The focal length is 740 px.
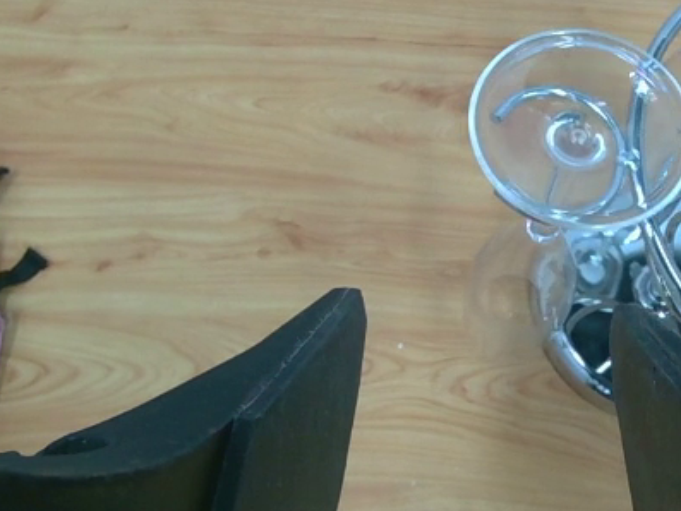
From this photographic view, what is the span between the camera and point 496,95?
8.53 inches

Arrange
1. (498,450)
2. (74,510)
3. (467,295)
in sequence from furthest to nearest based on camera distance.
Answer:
(467,295) → (498,450) → (74,510)

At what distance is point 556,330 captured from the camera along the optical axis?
430 millimetres

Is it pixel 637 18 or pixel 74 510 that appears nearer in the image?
pixel 74 510

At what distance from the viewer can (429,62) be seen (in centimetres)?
50.5

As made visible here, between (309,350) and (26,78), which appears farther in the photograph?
(26,78)

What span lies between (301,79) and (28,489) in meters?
0.48

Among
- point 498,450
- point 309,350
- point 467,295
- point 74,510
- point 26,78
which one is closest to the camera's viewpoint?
point 74,510

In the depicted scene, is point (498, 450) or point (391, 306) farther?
point (391, 306)

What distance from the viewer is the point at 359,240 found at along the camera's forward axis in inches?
18.43

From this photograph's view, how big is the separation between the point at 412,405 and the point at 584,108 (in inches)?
10.03

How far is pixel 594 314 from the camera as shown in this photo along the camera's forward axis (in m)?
0.42

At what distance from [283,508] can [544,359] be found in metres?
0.35

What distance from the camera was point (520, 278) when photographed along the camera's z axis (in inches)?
17.59

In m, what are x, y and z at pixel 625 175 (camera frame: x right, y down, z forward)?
(0.084, -0.023, 0.207)

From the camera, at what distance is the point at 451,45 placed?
1.662 feet

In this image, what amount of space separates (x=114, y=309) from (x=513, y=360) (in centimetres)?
23.9

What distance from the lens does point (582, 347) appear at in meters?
0.42

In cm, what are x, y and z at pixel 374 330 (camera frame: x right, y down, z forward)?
(2.2, 4.4, 44.8)

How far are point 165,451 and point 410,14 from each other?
48.6 cm

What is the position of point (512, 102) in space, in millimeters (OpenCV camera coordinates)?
(51, -46, 216)

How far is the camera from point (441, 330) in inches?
17.44

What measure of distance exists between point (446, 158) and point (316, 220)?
9.3 cm
